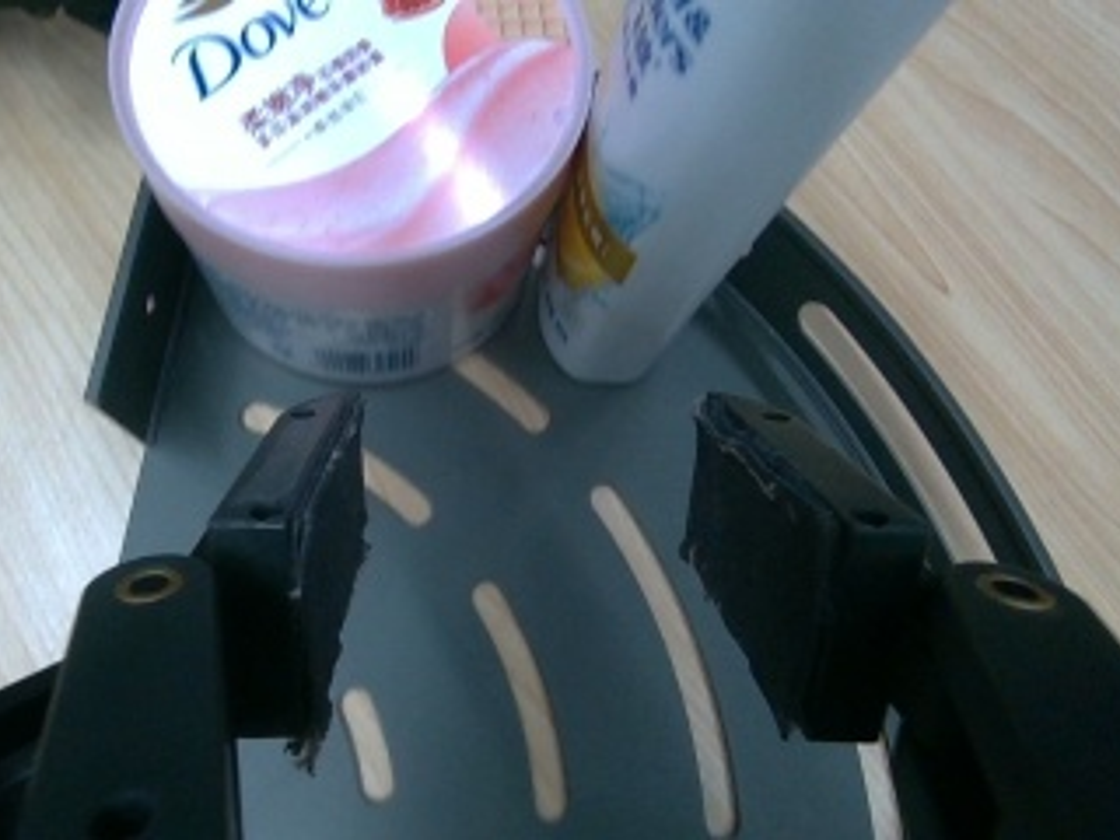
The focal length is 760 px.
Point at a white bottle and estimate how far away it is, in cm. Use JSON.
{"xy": [740, 78], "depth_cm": 10.2}
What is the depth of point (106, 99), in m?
0.228
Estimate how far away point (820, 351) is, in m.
0.204
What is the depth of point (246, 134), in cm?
14.4
